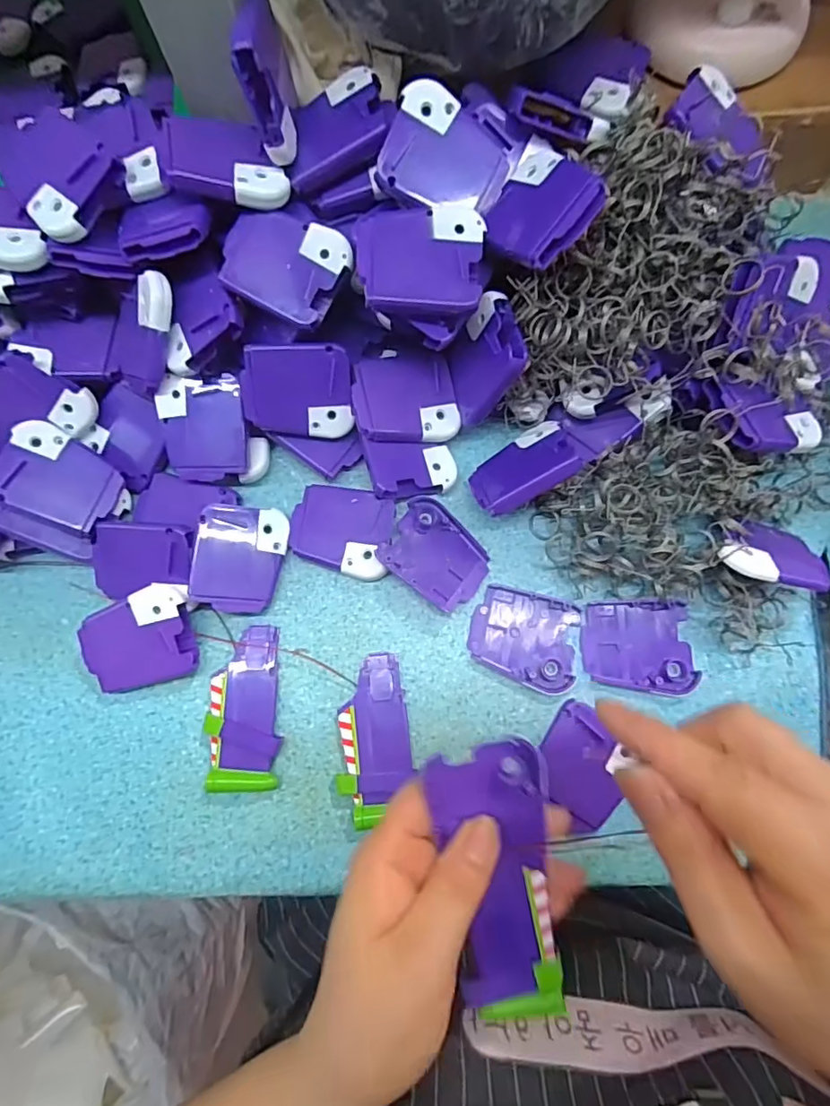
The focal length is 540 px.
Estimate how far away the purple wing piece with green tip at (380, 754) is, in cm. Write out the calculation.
Edges: (362, 665), (381, 819)
Real size ≈ 8.7 cm
Apparent size = √((381 − 362)² + (819 − 665)²) = 155 px
Distance from the camera = focal length × real size / apparent size = 540 × 8.7 / 155 = 30.3 cm
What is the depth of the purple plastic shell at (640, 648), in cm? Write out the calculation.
Edges: (580, 650), (691, 650)
Real size ≈ 6.3 cm
Apparent size = 691 − 580 = 111 px
Distance from the camera = focal length × real size / apparent size = 540 × 6.3 / 111 = 30.6 cm
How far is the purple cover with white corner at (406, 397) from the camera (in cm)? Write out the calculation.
Edges: (351, 397), (456, 397)
Real size ≈ 6.2 cm
Apparent size = 456 − 351 = 105 px
Distance from the camera = focal length × real size / apparent size = 540 × 6.2 / 105 = 31.9 cm
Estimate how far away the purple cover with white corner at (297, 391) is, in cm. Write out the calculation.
Edges: (241, 391), (351, 391)
Real size ≈ 6.3 cm
Apparent size = 351 − 241 = 110 px
Distance from the camera = focal length × real size / apparent size = 540 × 6.3 / 110 = 30.9 cm
